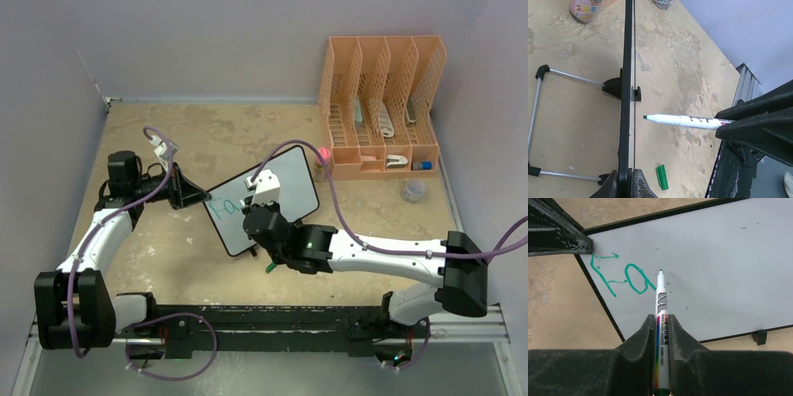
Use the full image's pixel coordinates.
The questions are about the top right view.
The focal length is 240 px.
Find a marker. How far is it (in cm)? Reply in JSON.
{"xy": [679, 120], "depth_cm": 20.7}
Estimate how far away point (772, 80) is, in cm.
80.5
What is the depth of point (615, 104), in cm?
40.3
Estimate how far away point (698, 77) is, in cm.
60.2
